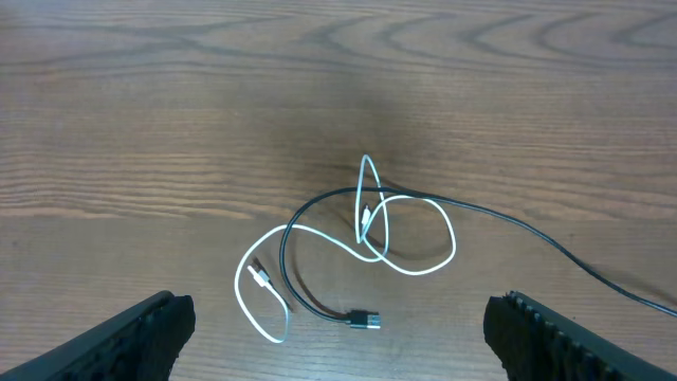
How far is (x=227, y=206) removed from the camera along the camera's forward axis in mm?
393

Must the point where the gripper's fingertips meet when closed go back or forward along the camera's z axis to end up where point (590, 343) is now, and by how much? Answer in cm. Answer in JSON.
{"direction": "back", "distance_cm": 2.8}

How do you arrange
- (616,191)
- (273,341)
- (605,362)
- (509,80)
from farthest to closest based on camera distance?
(509,80)
(616,191)
(273,341)
(605,362)

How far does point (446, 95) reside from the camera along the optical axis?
1.406 ft

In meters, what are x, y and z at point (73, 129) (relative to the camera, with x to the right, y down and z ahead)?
(-0.341, -0.078, 0.433)

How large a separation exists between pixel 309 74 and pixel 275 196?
0.168 m

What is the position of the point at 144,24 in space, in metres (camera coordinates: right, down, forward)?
(-0.279, -0.235, 0.483)

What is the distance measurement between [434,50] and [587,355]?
0.450m

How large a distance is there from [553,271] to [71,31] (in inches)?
27.36

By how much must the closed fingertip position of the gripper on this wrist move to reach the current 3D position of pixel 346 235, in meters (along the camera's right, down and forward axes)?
(0.007, 0.015, 0.283)

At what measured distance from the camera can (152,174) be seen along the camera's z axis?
410 millimetres

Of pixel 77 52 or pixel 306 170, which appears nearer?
pixel 306 170

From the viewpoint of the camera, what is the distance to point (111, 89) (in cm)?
45.0

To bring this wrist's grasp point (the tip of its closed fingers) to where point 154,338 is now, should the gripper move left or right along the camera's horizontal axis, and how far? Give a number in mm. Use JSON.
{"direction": "left", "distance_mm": 42}

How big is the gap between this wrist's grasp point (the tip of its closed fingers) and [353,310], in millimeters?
275

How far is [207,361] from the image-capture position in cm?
34.4

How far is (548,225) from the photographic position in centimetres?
37.4

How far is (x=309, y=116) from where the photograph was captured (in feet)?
1.398

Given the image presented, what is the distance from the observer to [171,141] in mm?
423

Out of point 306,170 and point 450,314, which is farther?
point 306,170

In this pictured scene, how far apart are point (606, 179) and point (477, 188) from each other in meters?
0.148

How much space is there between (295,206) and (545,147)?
0.986 feet

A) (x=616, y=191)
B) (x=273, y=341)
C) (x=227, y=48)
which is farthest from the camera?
(x=227, y=48)

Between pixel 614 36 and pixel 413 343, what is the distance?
470mm

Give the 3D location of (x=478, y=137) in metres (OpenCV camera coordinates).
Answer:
(0.164, -0.064, 0.409)

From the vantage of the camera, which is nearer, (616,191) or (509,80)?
(616,191)

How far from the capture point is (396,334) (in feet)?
1.136
